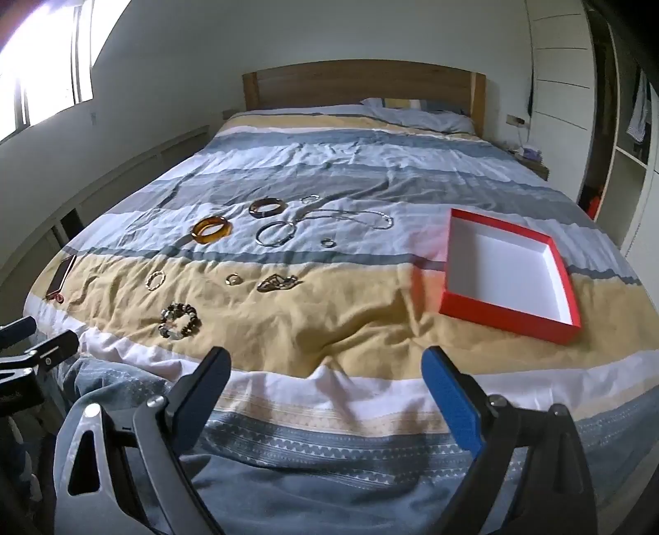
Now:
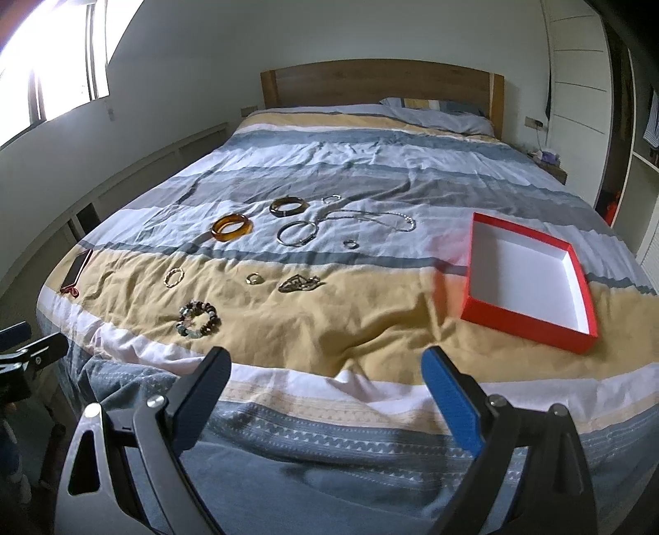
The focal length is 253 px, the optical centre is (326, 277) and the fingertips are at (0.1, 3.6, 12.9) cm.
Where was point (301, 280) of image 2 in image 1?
[278, 280]
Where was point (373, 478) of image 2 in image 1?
[349, 482]
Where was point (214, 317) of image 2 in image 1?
[195, 318]
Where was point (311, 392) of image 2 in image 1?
[289, 398]
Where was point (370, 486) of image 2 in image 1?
[346, 490]
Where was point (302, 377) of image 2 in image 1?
[280, 380]
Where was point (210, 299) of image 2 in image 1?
[190, 300]
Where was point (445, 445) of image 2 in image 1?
[426, 443]
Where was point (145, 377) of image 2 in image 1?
[130, 379]
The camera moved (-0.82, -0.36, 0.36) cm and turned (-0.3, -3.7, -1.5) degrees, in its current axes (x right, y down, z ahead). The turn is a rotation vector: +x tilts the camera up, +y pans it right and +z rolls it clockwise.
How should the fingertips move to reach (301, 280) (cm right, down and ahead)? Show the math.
Same point in image 1: (278, 280)
Lens distortion: small
With the camera's turn undone = (278, 280) rotated by (0.3, 3.7, 1.5) degrees = (295, 278)
Parallax in x = 295 − 301 = -6 px, too small to triangulate
Estimated depth ≈ 32.7 cm
Right of the camera = (x − centre x) × depth / focal length = (301 − 326) × 32.7 / 253 = -3.2 cm
Down from the camera = (y − centre y) × depth / focal length = (280 − 277) × 32.7 / 253 = 0.4 cm
Offset = (right, down, depth) − fingertips = (-3.2, 0.4, 32.7) − (0.1, 3.6, 12.9) = (-3.3, -3.2, 19.8) cm
Between the fingers? no
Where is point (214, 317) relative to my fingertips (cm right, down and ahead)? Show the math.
Same point in image 1: (195, 318)
Lens distortion: too large to triangulate
Estimated depth ≈ 27.9 cm
Right of the camera ≈ -13.3 cm
Down from the camera ≈ 4.9 cm
Offset = (right, down, depth) − fingertips = (-13.3, 4.9, 27.9) − (0.1, 3.6, 12.9) = (-13.4, 1.3, 15.0) cm
Between the fingers? no
